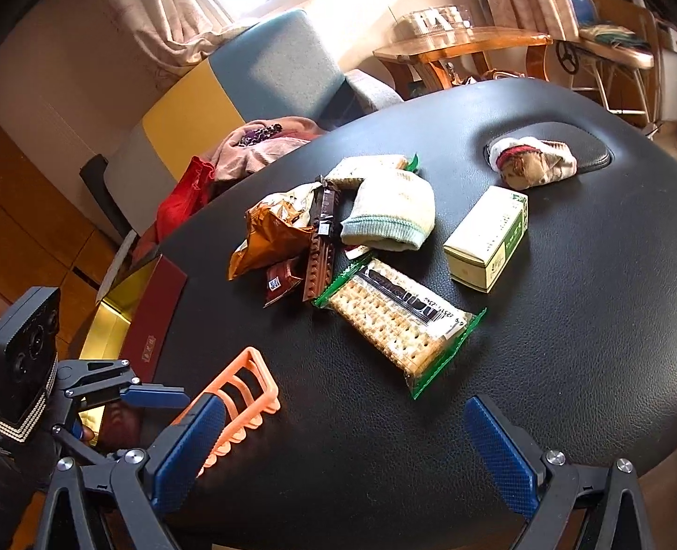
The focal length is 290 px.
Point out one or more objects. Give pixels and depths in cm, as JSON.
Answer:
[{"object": "cracker pack", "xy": [401, 324], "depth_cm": 16.3}, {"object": "brown brick plate", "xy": [319, 258], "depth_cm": 24.0}, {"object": "red wrapper", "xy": [280, 277], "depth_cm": 24.6}, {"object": "orange ladder-shaped plastic rack", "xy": [244, 389], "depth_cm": 19.3}, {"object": "pale sock", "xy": [392, 212], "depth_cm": 20.3}, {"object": "patterned sock", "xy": [532, 162], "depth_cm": 18.3}]

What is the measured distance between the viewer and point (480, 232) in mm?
164

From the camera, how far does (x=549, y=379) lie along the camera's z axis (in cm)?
12.0

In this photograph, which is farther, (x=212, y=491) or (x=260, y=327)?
(x=260, y=327)

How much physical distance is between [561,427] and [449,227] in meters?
0.170

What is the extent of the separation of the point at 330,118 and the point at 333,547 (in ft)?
3.490

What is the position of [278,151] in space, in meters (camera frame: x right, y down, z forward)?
(-0.137, -0.287, 0.610)

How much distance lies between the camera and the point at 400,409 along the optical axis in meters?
0.152

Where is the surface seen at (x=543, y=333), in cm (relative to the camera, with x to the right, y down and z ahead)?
(12.2, 3.1, 13.7)

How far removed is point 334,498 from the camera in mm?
132

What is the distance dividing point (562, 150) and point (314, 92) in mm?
885

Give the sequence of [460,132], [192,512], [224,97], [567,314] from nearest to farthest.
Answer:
[567,314]
[192,512]
[460,132]
[224,97]

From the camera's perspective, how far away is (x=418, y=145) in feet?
1.067

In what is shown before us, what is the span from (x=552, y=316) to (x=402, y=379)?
0.342ft

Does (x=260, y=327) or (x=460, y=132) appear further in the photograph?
(x=460, y=132)

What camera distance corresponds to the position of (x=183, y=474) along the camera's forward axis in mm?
64

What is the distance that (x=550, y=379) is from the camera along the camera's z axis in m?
0.120

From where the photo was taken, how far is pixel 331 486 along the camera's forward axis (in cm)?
13.8
